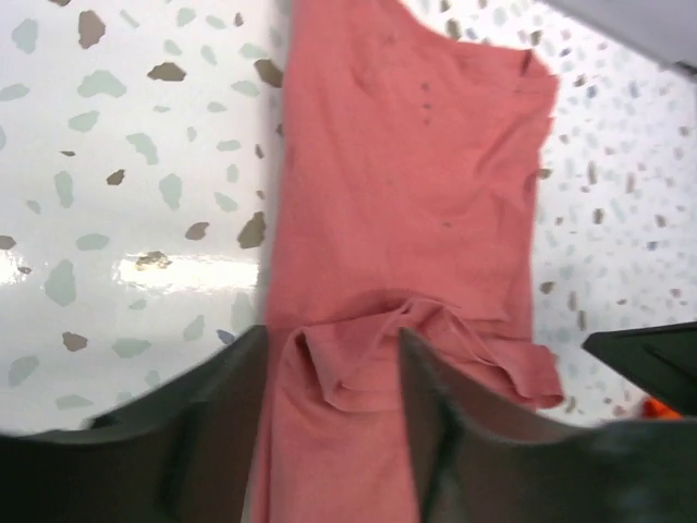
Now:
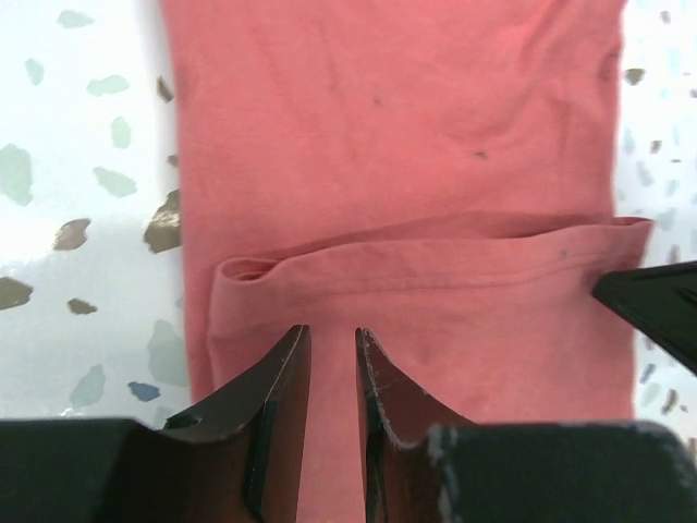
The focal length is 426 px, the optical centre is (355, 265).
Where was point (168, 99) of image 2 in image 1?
[261, 157]
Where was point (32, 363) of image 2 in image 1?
[164, 308]
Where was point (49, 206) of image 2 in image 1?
[187, 212]
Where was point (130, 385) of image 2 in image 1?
[217, 331]
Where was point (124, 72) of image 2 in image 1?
[238, 139]
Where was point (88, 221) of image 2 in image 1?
[207, 224]
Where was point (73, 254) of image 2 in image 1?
[196, 243]
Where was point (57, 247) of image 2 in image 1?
[188, 238]
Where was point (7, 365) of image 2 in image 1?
[150, 307]
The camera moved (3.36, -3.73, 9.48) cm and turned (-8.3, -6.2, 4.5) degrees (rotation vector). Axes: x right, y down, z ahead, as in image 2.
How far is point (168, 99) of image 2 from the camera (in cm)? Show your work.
Match in image 1: (261, 157)
Lens distortion: small
With the camera's turn undone = (261, 157) rotated by (8.3, 6.2, -4.5) degrees = (294, 97)
Parallax in x = 294 - 168 = 126 px
Pixels from centre = 294 - 355 = -61 px
Depth = (focal length · move right - pixels from centre · move ahead) / parallax = (426 · 3.36 - (-61) · 9.48) / 126 = (1431.36 - (-578.28)) / 126 = 2009.64 / 126 = 15.9 cm
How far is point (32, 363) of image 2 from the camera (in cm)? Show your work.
Match in image 1: (164, 308)
Lens distortion: small
With the camera's turn undone = (164, 308) rotated by (8.3, 6.2, -4.5) degrees = (219, 258)
Parallax in x = 219 - 32 = 187 px
Pixels from centre = 219 - 355 = -136 px
Depth = (focal length · move right - pixels from centre · move ahead) / parallax = (426 · 3.36 - (-136) · 9.48) / 187 = (1431.36 - (-1289.28)) / 187 = 2720.64 / 187 = 14.5 cm
